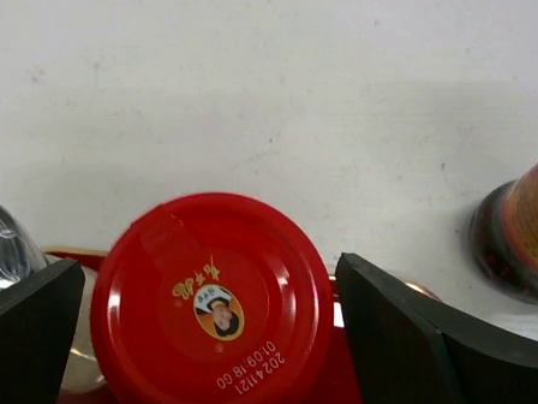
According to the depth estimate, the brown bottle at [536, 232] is 19.8 cm from the camera.
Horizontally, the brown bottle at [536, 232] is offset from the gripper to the right.
